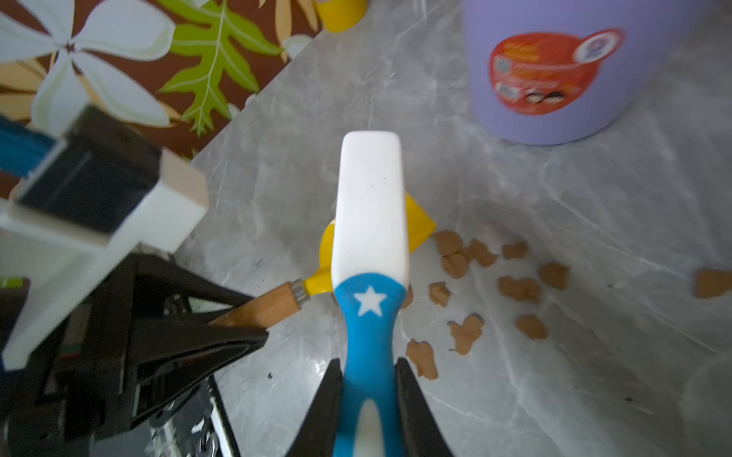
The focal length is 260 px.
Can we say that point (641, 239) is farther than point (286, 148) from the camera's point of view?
No

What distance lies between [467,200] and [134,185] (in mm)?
276

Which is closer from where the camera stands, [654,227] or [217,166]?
[654,227]

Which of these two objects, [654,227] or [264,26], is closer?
[654,227]

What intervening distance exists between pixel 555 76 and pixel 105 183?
27.4 centimetres

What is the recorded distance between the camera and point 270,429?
0.886 feet

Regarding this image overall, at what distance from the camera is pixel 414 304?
0.265 m

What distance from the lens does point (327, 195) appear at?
353 mm

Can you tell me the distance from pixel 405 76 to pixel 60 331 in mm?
417

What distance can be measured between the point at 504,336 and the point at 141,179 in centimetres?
26.9

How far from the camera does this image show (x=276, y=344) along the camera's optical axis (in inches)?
11.84

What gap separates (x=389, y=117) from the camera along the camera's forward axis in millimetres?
365

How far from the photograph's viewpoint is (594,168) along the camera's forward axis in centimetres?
25.4

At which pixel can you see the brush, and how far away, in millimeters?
[370, 206], 122 millimeters

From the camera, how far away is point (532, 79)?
0.205m

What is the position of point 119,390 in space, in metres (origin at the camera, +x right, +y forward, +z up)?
(-0.109, 0.114, -0.067)

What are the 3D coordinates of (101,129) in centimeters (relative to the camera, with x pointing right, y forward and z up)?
(-9.1, 8.8, 3.2)

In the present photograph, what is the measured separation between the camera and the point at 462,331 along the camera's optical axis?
24.1cm
